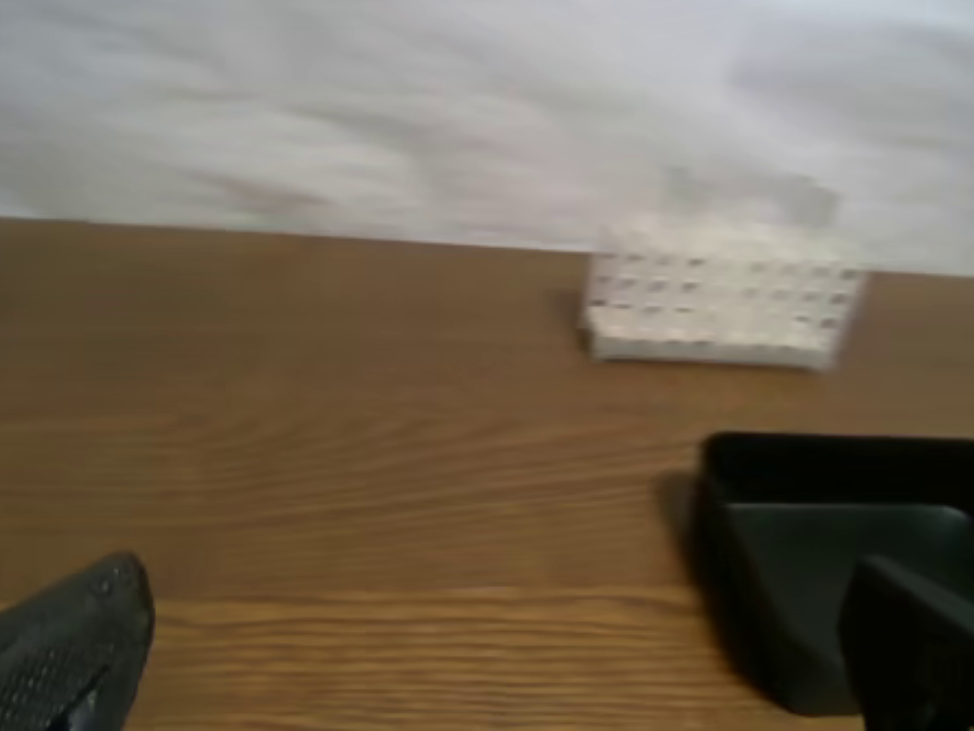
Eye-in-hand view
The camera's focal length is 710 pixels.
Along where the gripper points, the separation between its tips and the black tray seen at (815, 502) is 24.5 centimeters.
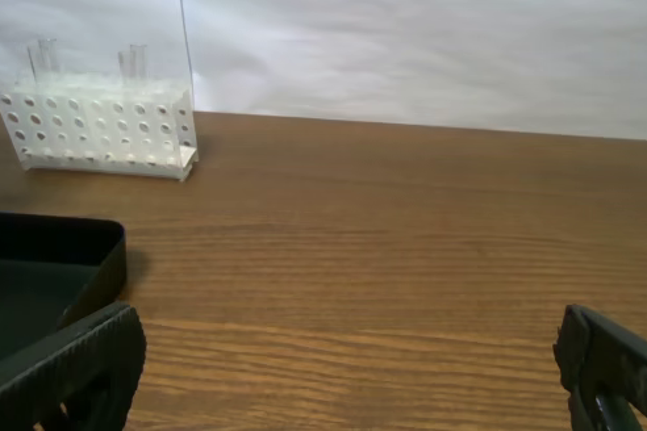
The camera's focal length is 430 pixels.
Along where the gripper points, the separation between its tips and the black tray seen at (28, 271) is 19.0 centimeters.
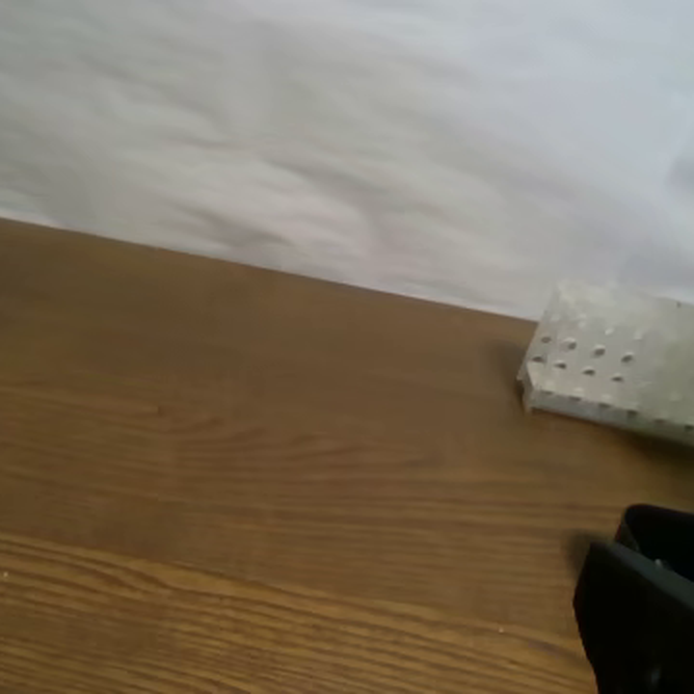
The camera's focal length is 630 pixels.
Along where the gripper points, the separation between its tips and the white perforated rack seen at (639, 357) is 34.7 centimeters.
